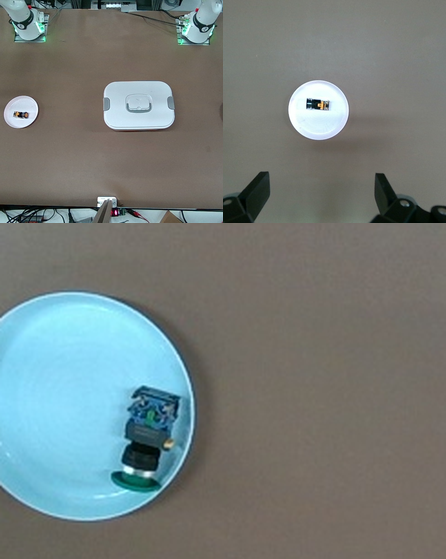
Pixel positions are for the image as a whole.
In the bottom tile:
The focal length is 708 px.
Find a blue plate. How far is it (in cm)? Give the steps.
Location: (40, 417)
Edges: (1, 484), (157, 327)
Apparent size = sqrt((157 - 1)^2 + (484 - 327)^2) = 221 px
Physical size: about 18.5 cm
Depth = focal length * physical size / apparent size = 708 * 18.5 / 221 = 59.3 cm
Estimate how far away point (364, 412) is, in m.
0.569
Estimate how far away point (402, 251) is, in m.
0.546
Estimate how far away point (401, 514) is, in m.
0.584
